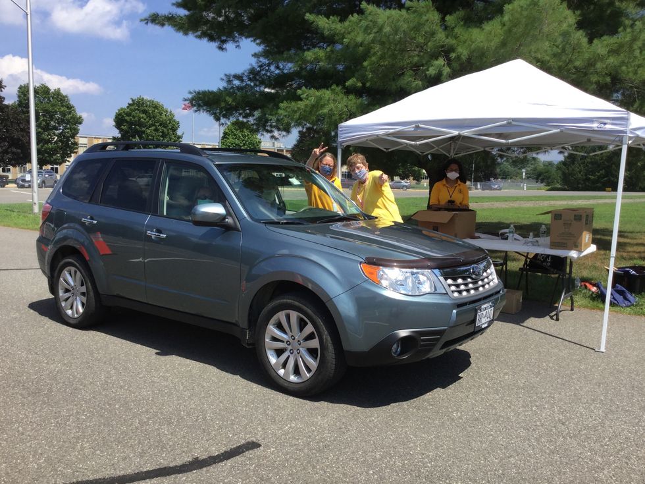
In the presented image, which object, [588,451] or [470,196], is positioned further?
[470,196]

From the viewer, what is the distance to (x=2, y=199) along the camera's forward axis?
103ft

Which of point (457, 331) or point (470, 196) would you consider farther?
point (470, 196)

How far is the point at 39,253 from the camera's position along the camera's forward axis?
6141 mm

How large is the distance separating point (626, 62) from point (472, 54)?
2.70 meters

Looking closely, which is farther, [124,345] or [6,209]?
[6,209]

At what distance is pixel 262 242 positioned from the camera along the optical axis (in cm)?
432

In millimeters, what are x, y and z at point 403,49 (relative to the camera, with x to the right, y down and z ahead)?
(1424, -3394, 10016)

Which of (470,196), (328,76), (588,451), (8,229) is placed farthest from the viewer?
(470,196)

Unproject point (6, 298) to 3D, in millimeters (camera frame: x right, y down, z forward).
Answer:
(-3963, 711, 7121)

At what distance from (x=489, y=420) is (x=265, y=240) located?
204 centimetres

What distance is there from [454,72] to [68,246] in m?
7.23

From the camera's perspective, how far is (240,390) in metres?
4.26

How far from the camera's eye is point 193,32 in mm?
13898

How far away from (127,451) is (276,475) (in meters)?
0.92

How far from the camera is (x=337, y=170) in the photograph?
7641 millimetres

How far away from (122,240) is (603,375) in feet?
14.3

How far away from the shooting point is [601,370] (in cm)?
489

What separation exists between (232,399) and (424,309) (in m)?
1.53

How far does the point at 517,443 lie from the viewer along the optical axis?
11.5 ft

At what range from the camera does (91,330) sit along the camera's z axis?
5801 millimetres

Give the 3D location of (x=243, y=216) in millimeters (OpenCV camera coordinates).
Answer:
(-627, -205, 4520)

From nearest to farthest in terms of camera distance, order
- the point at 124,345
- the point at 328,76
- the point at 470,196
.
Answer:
the point at 124,345 → the point at 328,76 → the point at 470,196
